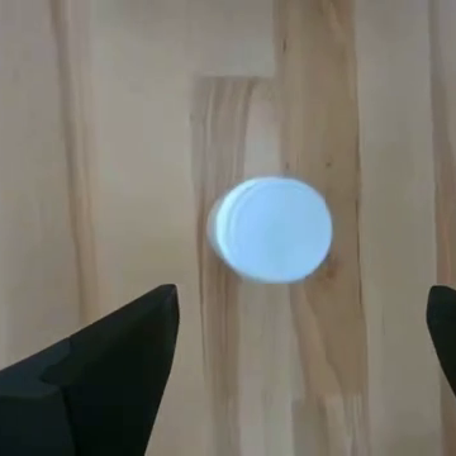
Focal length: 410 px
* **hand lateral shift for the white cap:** left: 9 mm
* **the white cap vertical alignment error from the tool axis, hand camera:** up: 8 mm
